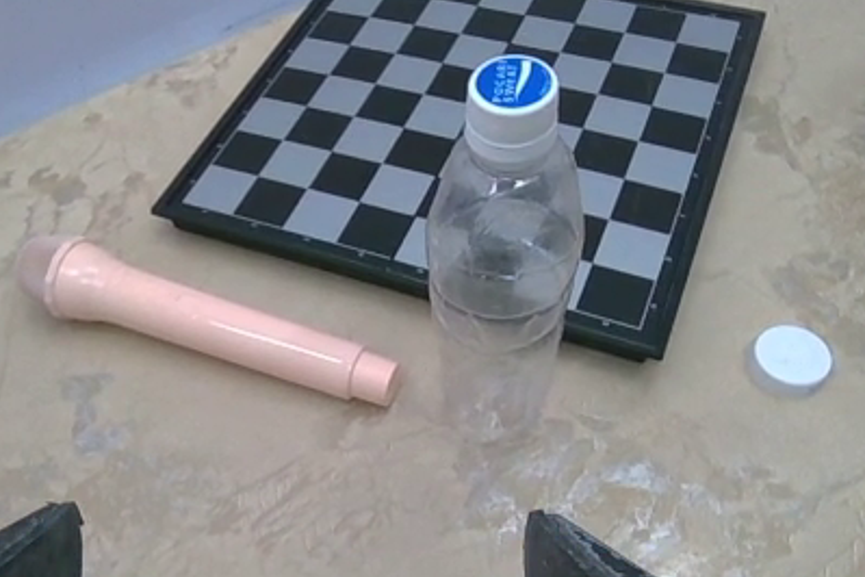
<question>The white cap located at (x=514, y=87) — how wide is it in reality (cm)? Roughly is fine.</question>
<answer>3 cm.</answer>
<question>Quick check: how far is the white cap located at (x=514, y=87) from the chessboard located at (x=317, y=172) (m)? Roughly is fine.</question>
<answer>0.27 m.</answer>
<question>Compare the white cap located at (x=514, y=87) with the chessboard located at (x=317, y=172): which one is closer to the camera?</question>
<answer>The white cap.</answer>
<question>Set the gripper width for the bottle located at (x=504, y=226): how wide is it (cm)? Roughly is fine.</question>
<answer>6 cm.</answer>
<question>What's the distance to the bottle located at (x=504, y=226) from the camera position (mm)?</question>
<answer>305 mm.</answer>
